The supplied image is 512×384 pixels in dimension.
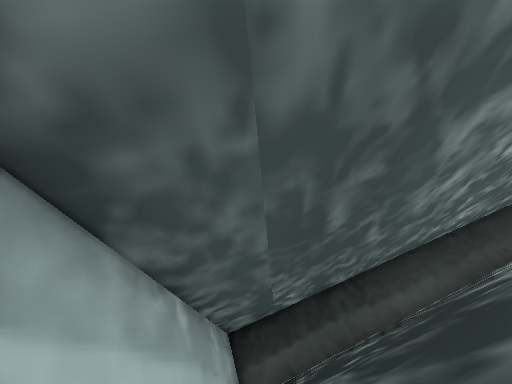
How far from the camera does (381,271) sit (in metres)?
0.446

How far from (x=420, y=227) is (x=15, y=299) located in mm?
472

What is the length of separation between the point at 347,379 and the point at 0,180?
0.164 metres

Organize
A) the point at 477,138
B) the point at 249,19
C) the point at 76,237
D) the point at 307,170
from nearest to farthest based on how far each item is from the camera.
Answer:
the point at 249,19 < the point at 76,237 < the point at 307,170 < the point at 477,138

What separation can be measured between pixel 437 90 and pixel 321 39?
0.100m

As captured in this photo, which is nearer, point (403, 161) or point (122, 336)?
point (122, 336)

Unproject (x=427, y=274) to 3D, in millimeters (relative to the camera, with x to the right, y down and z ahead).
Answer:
(371, 178, 433)

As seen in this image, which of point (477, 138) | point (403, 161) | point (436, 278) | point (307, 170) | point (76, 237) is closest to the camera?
point (76, 237)

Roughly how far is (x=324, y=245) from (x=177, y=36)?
243mm

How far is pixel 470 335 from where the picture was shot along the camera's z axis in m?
0.063

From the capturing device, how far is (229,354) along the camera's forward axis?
1.142 ft

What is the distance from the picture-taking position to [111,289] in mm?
110

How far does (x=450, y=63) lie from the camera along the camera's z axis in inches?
4.60

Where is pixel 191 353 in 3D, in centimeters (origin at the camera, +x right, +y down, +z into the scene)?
(-6.1, 15.2, 18.9)

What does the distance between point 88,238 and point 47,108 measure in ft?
0.223

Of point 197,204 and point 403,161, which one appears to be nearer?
point 197,204

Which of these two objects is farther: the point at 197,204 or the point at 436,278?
the point at 436,278

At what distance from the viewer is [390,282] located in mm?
430

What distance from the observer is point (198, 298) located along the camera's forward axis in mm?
222

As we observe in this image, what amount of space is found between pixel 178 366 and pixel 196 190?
14.5 centimetres

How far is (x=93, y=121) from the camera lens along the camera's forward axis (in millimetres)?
74

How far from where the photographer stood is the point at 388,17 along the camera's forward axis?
0.283 feet

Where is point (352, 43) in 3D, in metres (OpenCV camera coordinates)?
(0.043, -0.066, 0.088)
